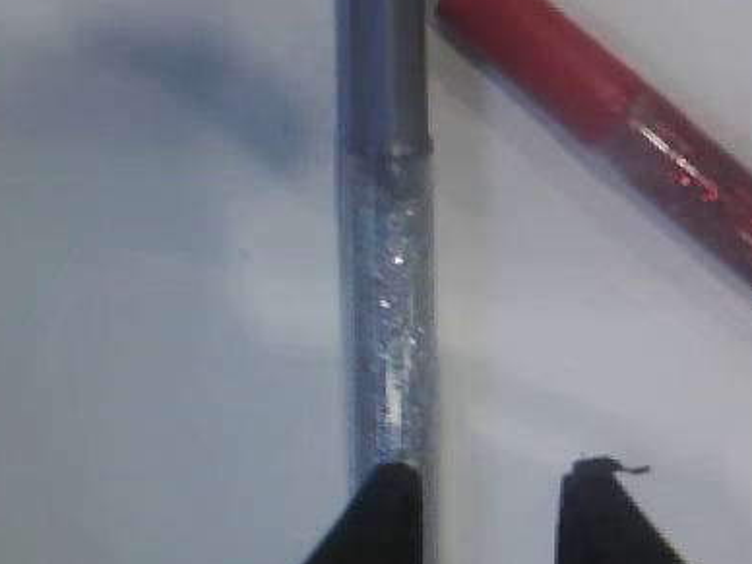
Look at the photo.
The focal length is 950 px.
<question>Sweeping a vertical line from the image's left edge toward its right, would it reach the grey cap located at (388, 59) before the red cap located at (537, 47)?</question>
<answer>Yes.</answer>
<question>If this image were projected onto a see-through screen, is the red cap located at (537, 47) on the right or left for viewers behind the screen?</question>
<answer>Left.</answer>
